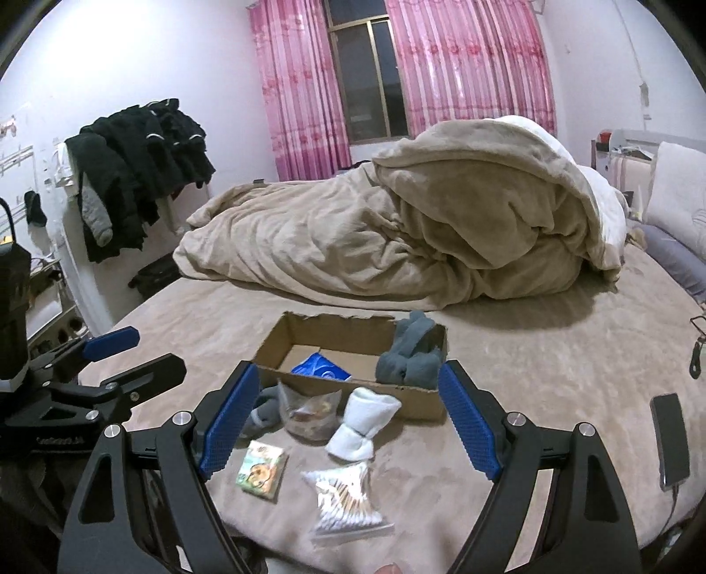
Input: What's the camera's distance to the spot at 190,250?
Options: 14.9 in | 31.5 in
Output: 31.5 in
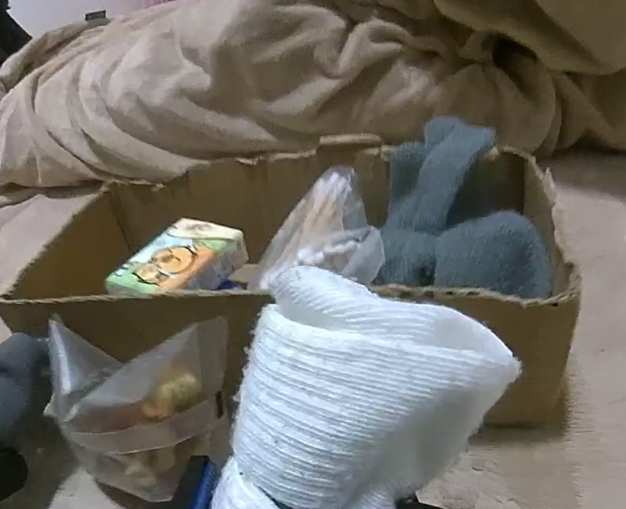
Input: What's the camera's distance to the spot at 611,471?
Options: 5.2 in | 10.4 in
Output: 5.2 in
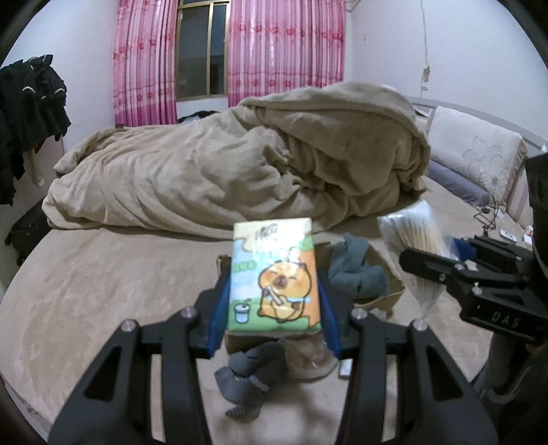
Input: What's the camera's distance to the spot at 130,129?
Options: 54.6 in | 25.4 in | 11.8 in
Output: 25.4 in
